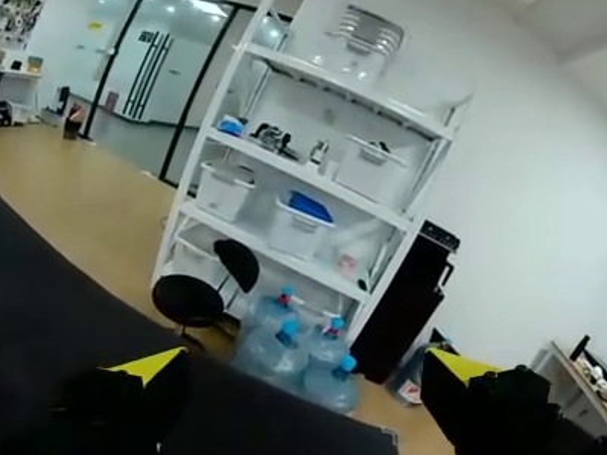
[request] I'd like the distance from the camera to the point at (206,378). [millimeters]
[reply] 448 millimeters
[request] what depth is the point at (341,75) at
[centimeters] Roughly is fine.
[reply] 139 centimeters
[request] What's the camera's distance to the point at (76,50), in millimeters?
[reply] 3314 millimeters
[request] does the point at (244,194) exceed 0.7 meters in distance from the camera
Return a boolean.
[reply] true
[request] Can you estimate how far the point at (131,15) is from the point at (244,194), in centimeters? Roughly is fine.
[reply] 369 centimeters
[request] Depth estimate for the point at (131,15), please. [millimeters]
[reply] 3133 millimeters
